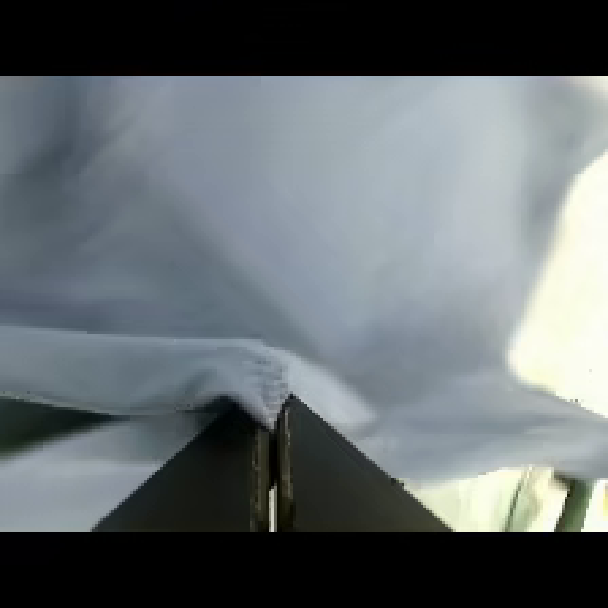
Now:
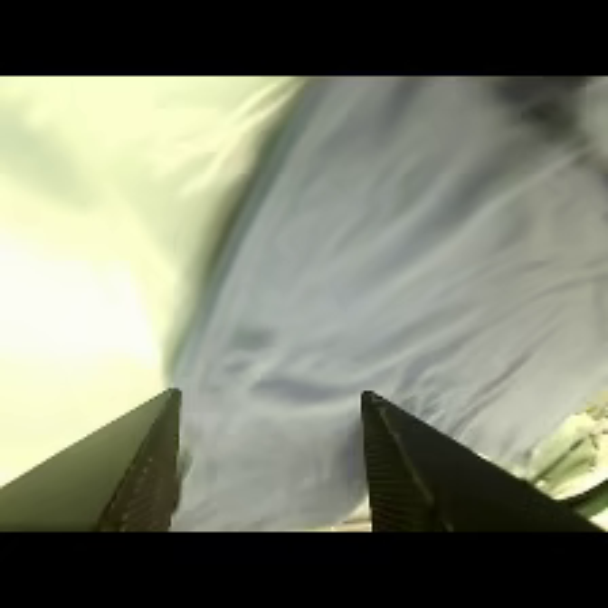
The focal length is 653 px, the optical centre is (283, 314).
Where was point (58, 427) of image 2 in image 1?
out of view
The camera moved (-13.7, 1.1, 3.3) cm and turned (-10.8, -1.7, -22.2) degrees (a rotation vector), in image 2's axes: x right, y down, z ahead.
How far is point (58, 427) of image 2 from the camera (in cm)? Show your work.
Same point in image 1: out of view, so can't triangulate
Estimated depth: about 22.4 cm
